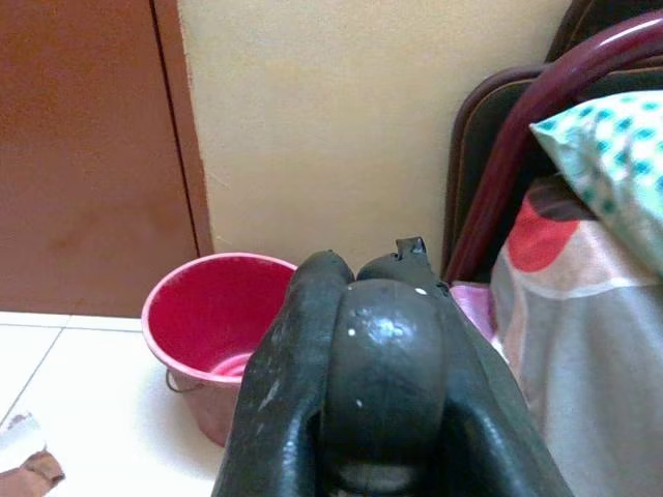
What's the z-distance of the point at (29, 357) from the camera? Answer: 92.2 centimeters
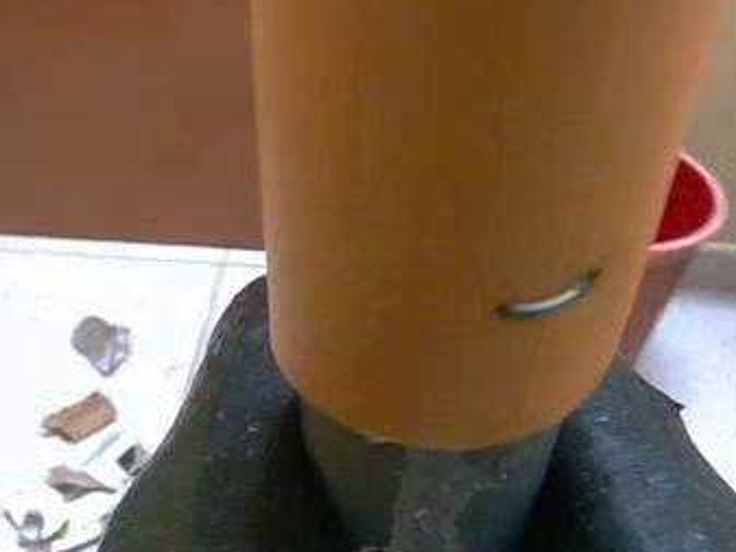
What's the z-distance of the point at (250, 463) from the camera? Answer: 6.4 centimeters
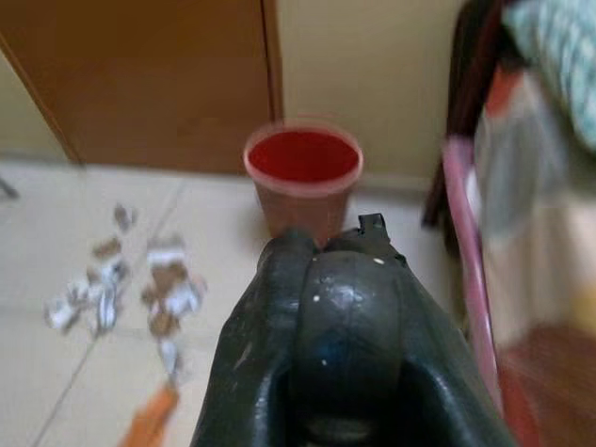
What's the z-distance of the point at (520, 394) from the camera? Answer: 50.8 centimeters
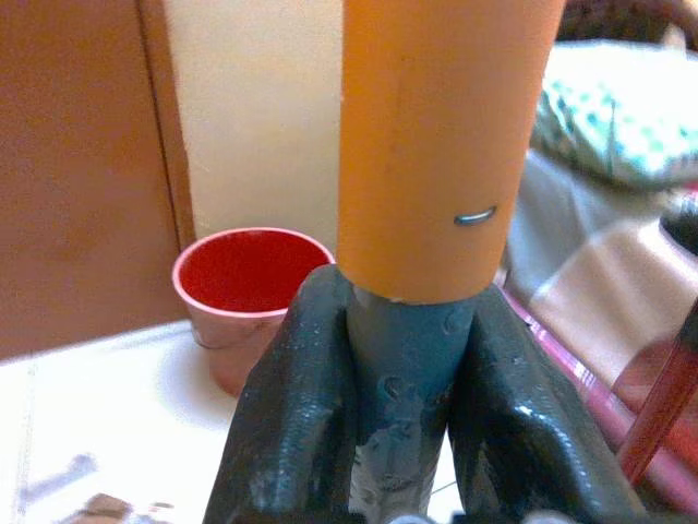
What's the z-distance of the point at (392, 448) from the camera? Answer: 7.7 centimeters
